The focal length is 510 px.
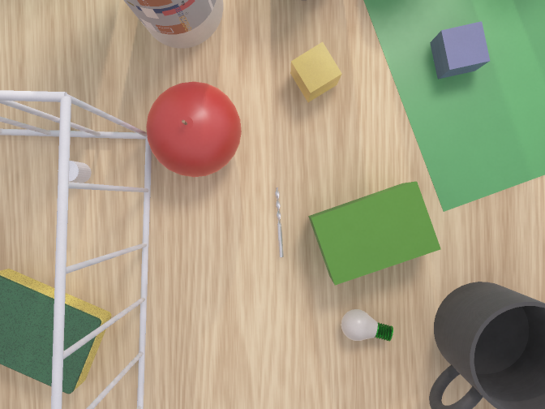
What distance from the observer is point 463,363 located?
0.393m

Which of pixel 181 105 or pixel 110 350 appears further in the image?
pixel 110 350

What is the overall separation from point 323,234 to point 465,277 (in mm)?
145

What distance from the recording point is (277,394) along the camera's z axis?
18.54 inches

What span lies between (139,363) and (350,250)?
0.220m

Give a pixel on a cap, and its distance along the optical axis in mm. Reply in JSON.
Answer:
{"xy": [79, 172], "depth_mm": 445}

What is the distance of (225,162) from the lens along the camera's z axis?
42.6 centimetres

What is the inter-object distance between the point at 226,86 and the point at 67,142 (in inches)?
8.27

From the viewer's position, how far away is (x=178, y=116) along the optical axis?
0.398 meters

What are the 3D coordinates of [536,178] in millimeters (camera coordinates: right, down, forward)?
(233, -23, 464)

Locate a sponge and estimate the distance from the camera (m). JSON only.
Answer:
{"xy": [27, 328], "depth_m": 0.442}

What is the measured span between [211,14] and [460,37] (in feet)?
0.682

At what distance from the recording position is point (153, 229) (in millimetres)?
472

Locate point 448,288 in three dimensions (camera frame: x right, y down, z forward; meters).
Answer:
(0.157, 0.075, 0.467)

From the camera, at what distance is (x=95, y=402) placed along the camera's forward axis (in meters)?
0.349

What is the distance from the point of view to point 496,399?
15.57 inches

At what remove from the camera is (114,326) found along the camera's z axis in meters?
0.474

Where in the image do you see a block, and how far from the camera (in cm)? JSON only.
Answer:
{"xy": [460, 50], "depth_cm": 43.1}
